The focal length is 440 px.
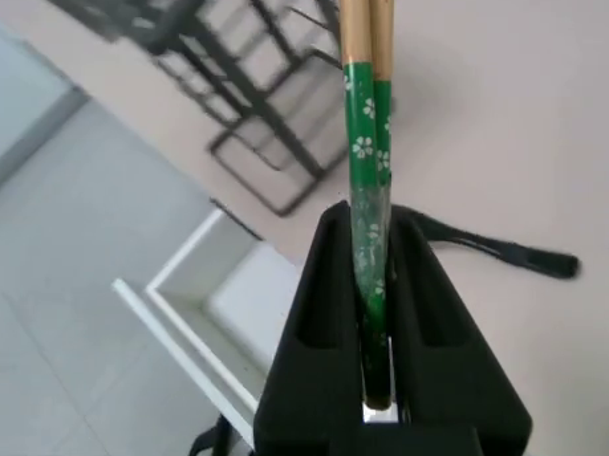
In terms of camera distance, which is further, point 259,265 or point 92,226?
point 92,226

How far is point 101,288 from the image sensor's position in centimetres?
144.2

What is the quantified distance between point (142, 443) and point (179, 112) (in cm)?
111.7

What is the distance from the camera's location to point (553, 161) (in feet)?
1.141

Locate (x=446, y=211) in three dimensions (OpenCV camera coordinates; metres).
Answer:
(0.119, -0.014, 0.359)

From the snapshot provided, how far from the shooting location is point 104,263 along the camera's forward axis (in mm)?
1459

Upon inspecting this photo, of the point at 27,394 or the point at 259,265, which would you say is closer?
the point at 259,265

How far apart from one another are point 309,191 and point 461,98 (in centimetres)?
16.7

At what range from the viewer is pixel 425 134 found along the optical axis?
394mm

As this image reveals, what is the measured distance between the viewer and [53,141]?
1693 mm

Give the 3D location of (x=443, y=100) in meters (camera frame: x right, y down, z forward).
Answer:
(0.131, -0.121, 0.402)

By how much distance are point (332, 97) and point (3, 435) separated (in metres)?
1.639

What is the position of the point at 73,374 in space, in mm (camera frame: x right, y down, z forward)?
(-725, 463, 1409)

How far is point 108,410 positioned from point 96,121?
0.999 meters

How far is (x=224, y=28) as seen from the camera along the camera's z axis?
20.67 inches

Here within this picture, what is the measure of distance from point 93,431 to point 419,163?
1374mm

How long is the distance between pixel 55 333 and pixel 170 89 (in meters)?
1.277

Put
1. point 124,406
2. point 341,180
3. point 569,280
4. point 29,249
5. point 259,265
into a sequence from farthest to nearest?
point 29,249 > point 124,406 > point 259,265 > point 341,180 > point 569,280

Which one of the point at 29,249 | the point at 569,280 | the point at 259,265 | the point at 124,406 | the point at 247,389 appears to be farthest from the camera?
the point at 29,249

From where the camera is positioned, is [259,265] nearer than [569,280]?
No

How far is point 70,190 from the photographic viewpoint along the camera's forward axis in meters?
1.593

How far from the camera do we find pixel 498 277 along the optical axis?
1.072ft

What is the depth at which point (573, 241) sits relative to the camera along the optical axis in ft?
1.049
